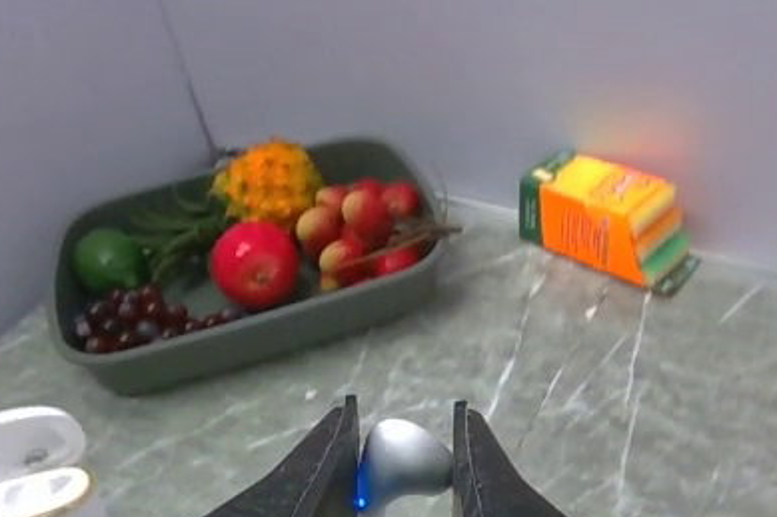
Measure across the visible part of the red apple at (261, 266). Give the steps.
Real span ≈ 7.6 cm
Edges: (210, 266), (296, 266)
Apparent span = 296 − 210 = 86 px
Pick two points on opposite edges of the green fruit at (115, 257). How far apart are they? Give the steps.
Real span ≈ 6.5 cm
Edges: (72, 266), (141, 253)
Apparent span = √((141 − 72)² + (266 − 253)²) = 70 px
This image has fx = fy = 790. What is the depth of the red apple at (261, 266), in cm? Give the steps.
Distance from the camera = focal length × real span / apparent span = 790 × 7.6 / 86 = 69.8 cm
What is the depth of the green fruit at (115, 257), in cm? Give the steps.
Distance from the camera = focal length × real span / apparent span = 790 × 6.5 / 70 = 73.4 cm
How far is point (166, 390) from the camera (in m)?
0.68
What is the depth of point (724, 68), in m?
0.64
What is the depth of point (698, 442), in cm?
58.0
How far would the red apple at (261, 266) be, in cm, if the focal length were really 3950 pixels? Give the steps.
Distance from the camera = focal length × real span / apparent span = 3950 × 7.6 / 86 = 349.1 cm
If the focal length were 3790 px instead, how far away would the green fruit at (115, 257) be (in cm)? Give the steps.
Distance from the camera = focal length × real span / apparent span = 3790 × 6.5 / 70 = 351.9 cm
